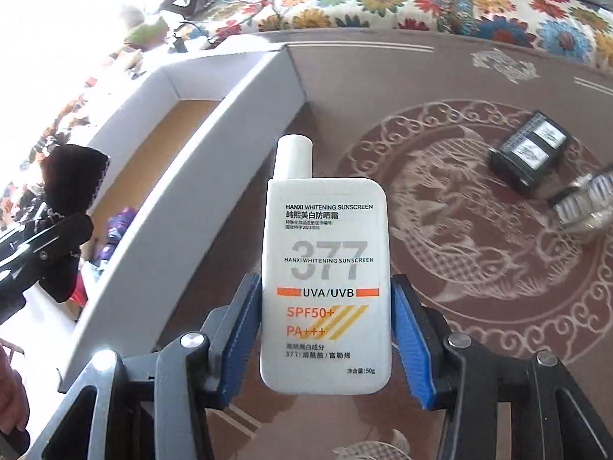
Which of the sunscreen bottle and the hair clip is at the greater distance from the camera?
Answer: hair clip
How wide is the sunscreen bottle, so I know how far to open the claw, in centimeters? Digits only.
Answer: 4.9
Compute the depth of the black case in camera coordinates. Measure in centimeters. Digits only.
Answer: 26.0
